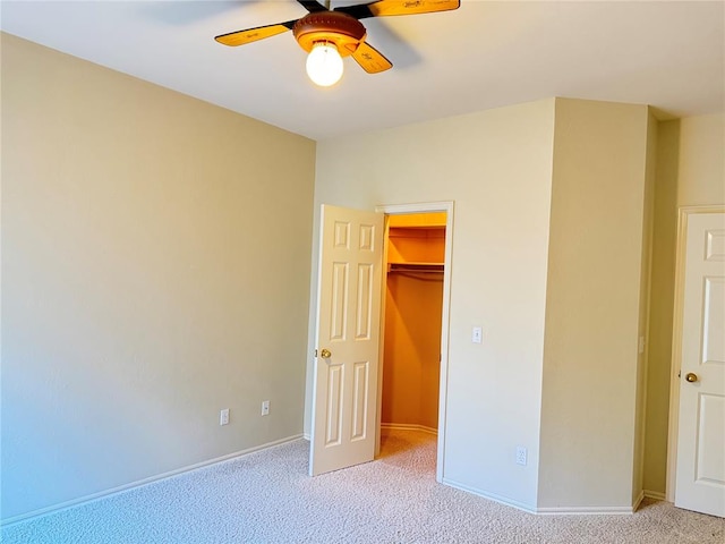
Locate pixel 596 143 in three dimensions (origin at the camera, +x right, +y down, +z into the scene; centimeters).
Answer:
(157, -87, 306)

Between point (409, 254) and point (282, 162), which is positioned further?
point (409, 254)

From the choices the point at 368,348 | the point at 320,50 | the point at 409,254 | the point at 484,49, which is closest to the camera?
the point at 320,50

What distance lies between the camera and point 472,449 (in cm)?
330

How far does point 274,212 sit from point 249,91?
1.09 meters

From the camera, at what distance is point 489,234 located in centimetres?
329

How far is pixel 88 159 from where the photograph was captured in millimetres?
2840

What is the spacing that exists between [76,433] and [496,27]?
3.32 meters

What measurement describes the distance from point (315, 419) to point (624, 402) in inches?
85.1

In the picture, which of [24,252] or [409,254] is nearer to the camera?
[24,252]

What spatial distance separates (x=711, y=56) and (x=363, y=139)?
2.46 meters

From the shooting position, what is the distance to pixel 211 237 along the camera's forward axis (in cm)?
351

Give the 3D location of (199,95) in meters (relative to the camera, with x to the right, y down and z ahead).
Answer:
(-1.19, -1.29, 3.32)

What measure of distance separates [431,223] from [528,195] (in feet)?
4.80

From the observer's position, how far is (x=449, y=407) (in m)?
3.42

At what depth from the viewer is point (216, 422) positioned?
3.58 meters

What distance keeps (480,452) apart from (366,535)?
106cm

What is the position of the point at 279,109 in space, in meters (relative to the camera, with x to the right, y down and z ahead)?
(-0.64, -1.26, 3.52)

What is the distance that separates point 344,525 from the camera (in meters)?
2.76

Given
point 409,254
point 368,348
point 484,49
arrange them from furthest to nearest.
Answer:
1. point 409,254
2. point 368,348
3. point 484,49

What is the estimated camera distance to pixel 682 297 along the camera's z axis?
128 inches

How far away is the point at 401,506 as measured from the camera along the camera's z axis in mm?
3031
